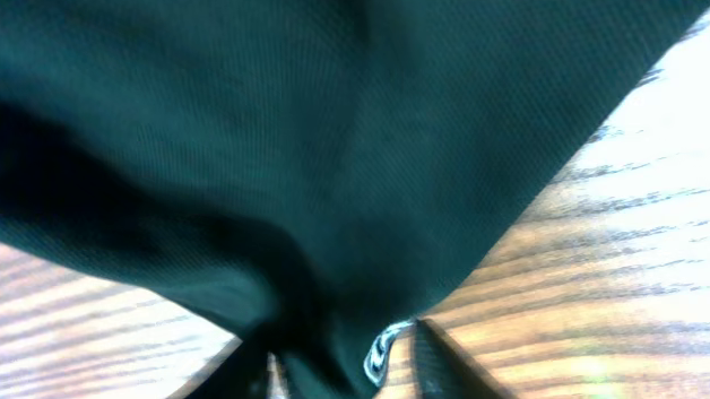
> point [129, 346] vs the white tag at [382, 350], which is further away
Point [129, 346]
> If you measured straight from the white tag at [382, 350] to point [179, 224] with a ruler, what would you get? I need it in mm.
59 mm
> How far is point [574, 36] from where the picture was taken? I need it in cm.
5.3 cm
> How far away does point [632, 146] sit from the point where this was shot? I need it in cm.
6.7 cm
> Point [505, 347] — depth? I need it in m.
0.103 m
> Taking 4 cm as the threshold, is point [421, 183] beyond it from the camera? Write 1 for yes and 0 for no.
1
